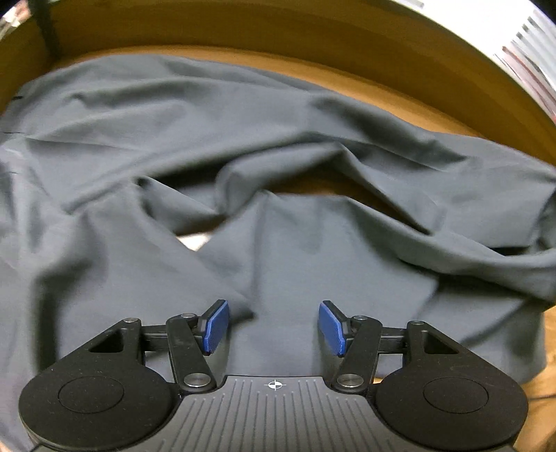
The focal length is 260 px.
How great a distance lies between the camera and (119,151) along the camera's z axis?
18.8 cm

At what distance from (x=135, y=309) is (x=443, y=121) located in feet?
1.462

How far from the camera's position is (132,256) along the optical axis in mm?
139

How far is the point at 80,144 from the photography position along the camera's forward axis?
18.2 centimetres

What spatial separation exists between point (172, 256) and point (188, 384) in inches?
3.80

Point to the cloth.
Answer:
(278,243)

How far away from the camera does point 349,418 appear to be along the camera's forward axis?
46 mm

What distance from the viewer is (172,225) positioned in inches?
7.07

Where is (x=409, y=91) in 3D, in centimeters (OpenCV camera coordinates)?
(19.8, -21.9, 31.5)

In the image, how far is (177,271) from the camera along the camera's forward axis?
0.451 feet

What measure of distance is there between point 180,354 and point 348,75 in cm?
37.9

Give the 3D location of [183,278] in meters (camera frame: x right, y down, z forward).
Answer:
(-0.054, 0.025, 0.136)

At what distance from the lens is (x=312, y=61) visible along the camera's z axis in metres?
0.307

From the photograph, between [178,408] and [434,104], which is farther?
[434,104]

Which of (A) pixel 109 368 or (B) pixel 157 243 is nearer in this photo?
(A) pixel 109 368

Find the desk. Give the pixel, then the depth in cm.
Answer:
(398,96), 31.5 cm

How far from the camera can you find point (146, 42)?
0.893 feet

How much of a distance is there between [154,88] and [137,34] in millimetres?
192

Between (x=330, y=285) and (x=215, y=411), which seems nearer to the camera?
(x=215, y=411)
